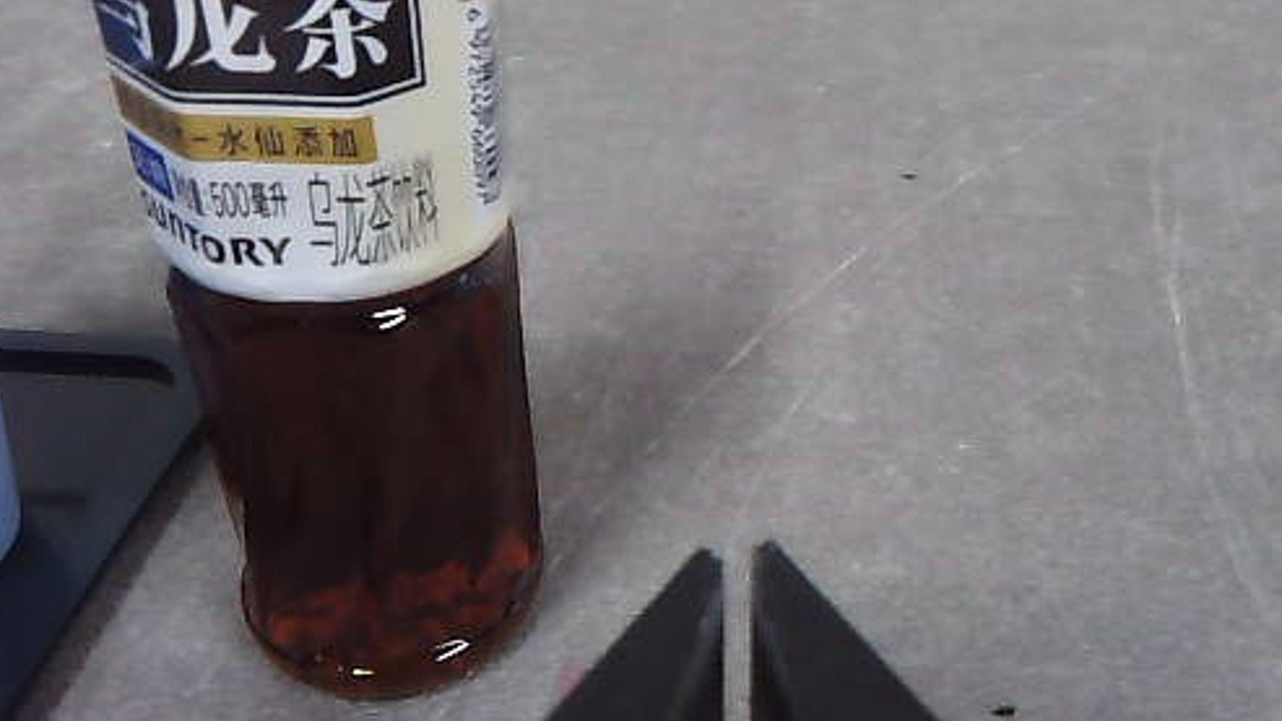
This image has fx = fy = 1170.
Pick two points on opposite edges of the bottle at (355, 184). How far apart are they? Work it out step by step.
Real size ~ 5.7 cm
Endpoints: (142, 201), (499, 173)
Size in pixels = sqrt((499 - 142)**2 + (201 - 173)**2) = 358 px
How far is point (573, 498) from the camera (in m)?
0.299
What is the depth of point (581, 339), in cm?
35.6
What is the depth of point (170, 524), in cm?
28.4
